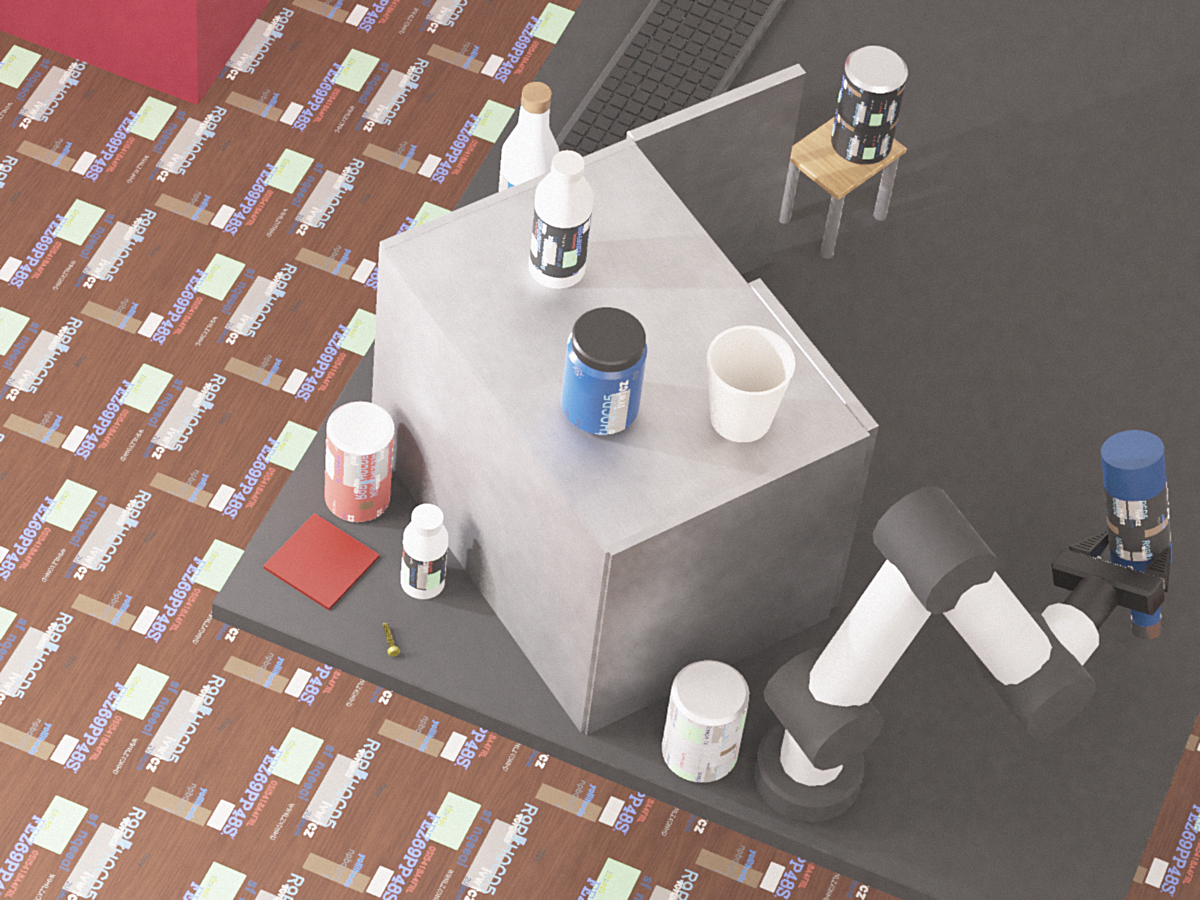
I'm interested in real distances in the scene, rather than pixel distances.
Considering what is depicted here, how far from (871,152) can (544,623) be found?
68.2 centimetres

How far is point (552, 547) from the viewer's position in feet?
11.347

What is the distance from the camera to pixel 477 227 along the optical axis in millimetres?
3570

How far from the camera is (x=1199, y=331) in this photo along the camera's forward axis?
12.990ft

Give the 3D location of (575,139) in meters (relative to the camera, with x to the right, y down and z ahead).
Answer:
(-0.027, -0.341, 4.032)

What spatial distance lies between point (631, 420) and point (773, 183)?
1.695ft

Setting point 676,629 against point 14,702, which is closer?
point 676,629

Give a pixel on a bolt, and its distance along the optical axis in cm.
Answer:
(390, 640), 362.7 cm

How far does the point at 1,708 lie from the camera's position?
4390mm

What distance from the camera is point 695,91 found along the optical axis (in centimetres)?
408.9

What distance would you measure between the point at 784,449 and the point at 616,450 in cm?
15.8

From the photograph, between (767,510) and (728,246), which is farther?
(728,246)

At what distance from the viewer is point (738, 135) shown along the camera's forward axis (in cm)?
374.8

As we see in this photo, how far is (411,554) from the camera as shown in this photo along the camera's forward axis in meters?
3.617

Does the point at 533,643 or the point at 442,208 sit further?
the point at 442,208

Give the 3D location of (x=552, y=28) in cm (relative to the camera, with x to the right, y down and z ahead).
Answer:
(-6.6, -58.8, 513.1)

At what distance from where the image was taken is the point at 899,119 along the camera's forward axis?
4.111 metres

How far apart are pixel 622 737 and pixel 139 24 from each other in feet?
5.558
